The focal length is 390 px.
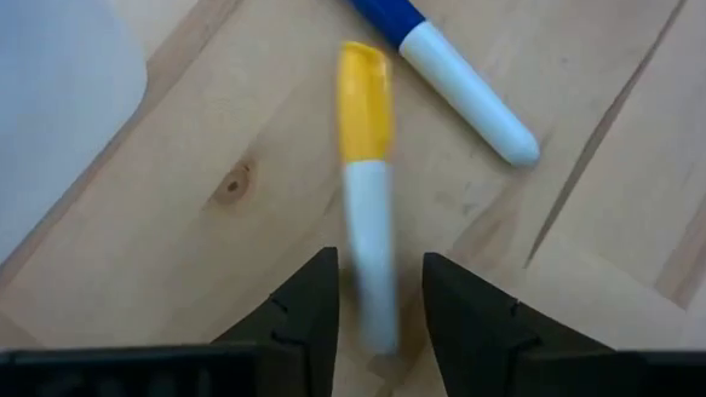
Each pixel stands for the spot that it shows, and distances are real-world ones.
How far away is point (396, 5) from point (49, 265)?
12.3cm

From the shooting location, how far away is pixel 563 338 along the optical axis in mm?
62

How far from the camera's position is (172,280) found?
108 mm

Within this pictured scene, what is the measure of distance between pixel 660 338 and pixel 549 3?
0.105m

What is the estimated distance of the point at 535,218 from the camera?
0.369 feet

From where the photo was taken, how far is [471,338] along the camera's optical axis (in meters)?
0.075

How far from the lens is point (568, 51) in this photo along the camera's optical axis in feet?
0.402

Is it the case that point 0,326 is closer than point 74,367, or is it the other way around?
point 74,367

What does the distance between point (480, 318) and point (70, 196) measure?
0.114 meters

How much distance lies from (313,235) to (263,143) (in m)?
0.031

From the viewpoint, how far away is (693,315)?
10.7 centimetres

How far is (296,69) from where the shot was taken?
0.394 feet

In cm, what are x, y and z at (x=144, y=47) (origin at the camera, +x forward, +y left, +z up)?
(12.0, 6.5, 4.7)

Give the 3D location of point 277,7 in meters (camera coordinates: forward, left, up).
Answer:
(0.124, 0.024, 0.061)

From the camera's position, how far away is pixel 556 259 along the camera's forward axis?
110mm

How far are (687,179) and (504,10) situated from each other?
0.246ft

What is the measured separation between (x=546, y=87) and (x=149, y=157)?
0.121 m

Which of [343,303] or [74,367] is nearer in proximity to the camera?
[74,367]

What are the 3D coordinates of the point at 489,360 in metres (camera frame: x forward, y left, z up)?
(0.068, -0.024, -0.028)

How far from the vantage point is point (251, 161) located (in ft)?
0.375
